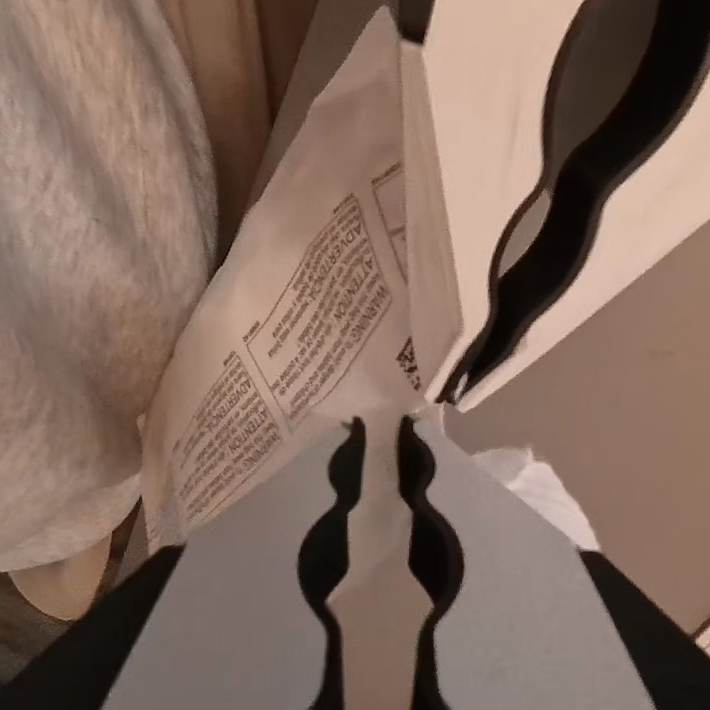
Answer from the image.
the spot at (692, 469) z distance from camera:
0.23 m
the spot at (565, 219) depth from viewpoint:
0.12 m
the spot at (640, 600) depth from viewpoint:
0.08 m
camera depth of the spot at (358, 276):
0.17 m
